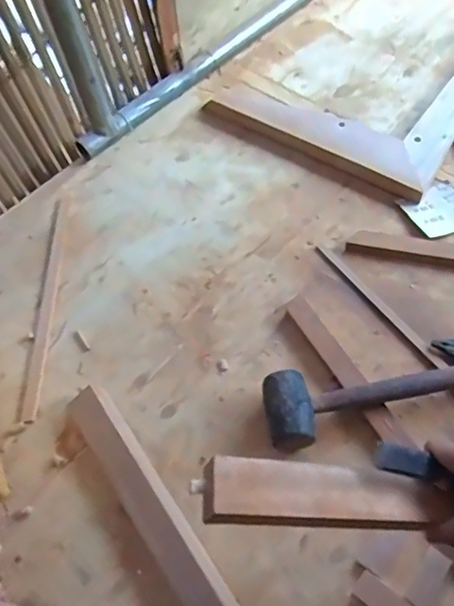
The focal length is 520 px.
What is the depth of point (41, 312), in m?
0.811
